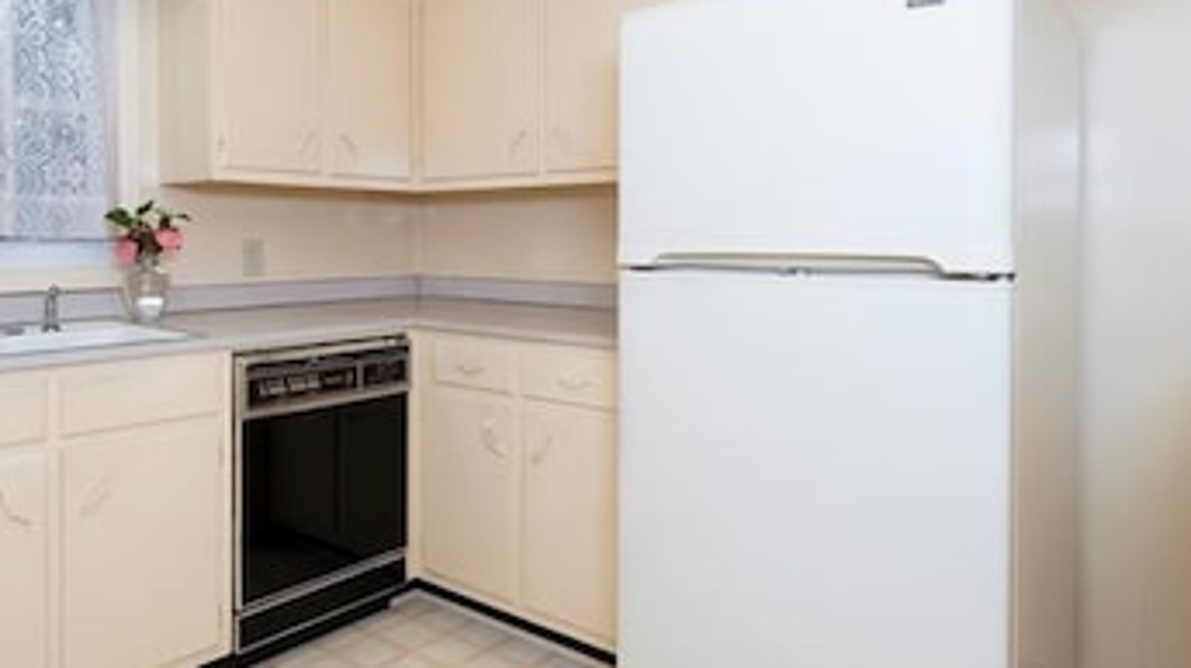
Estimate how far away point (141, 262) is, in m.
2.580
